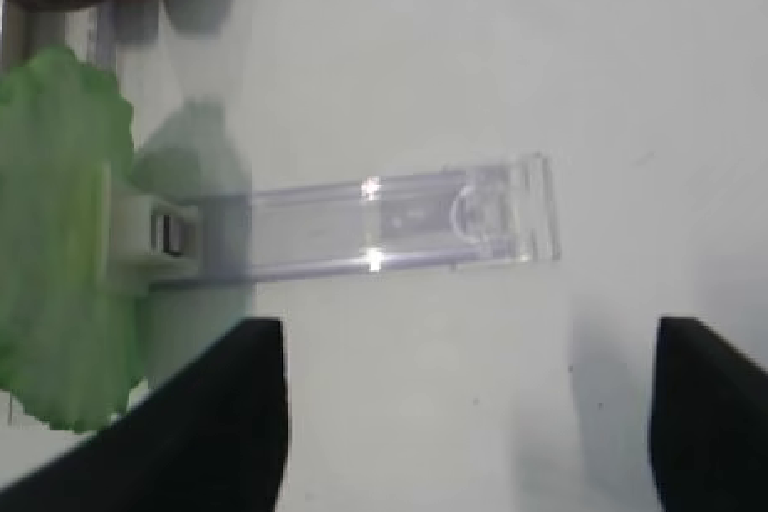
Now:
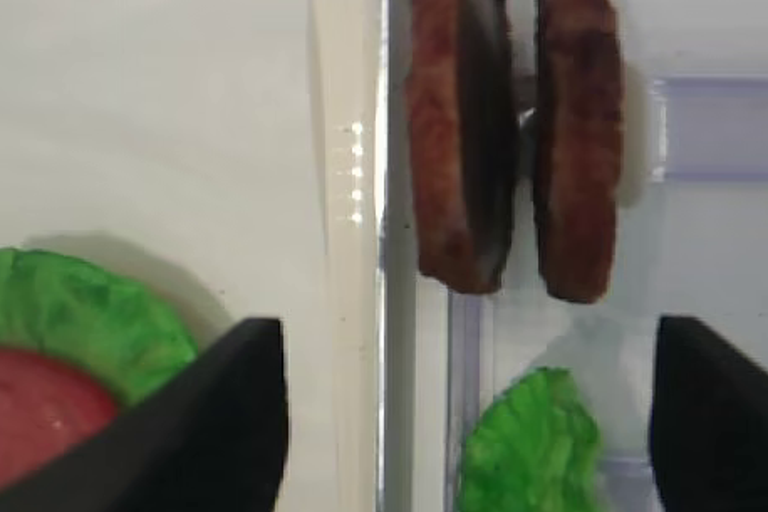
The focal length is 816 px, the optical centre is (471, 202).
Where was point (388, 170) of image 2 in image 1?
hidden
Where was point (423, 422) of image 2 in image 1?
hidden
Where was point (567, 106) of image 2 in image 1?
out of view
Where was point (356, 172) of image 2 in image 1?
hidden
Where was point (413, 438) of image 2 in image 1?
hidden
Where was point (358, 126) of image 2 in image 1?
out of view
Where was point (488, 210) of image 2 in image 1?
out of view
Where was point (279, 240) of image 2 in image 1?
out of view
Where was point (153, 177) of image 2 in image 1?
out of view
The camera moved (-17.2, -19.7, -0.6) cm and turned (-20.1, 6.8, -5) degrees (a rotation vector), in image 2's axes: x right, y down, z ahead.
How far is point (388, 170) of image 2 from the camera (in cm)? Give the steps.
In image 1: hidden, so can't triangulate
Depth ≈ 26.9 cm
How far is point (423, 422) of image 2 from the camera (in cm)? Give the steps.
In image 1: hidden, so can't triangulate
Depth ≈ 27.7 cm
